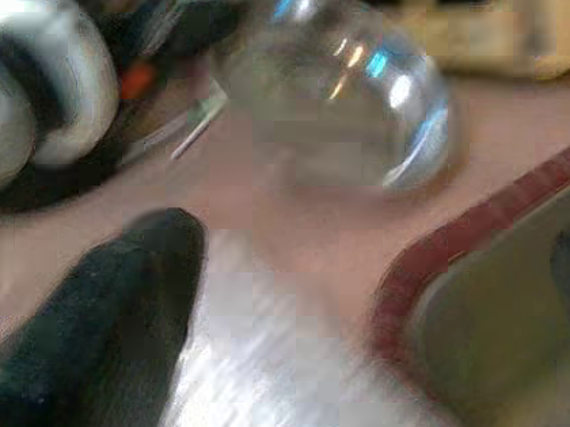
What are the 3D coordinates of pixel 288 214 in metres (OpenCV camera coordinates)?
(0.002, 0.001, 0.341)

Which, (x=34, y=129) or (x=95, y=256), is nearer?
(x=95, y=256)

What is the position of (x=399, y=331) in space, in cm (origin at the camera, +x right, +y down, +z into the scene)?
(5.0, 5.2, 23.6)

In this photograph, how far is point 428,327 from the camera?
0.25m

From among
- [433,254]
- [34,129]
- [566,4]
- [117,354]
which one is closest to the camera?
[117,354]

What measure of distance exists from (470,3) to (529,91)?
7.8 cm

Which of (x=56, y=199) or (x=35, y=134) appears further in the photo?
(x=56, y=199)

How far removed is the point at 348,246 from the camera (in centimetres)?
29.0

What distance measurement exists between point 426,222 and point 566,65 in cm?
17.0

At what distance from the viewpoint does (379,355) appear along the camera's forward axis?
21.8 cm

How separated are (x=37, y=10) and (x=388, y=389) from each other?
0.18 meters

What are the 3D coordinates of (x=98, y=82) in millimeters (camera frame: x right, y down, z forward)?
(-71, -50, 215)

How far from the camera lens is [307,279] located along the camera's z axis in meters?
0.28

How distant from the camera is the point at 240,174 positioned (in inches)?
16.68

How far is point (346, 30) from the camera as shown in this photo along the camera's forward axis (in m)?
0.35

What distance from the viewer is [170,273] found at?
0.09 metres

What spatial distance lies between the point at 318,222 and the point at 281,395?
6.50 inches

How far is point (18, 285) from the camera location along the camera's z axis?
15.12 inches

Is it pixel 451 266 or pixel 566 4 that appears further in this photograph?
pixel 566 4

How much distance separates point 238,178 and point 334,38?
128 mm

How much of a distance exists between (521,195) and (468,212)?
0.03m

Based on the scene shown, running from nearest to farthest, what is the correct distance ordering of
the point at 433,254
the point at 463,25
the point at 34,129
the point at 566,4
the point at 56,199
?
the point at 34,129 → the point at 433,254 → the point at 566,4 → the point at 463,25 → the point at 56,199

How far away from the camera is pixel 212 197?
1.321 ft
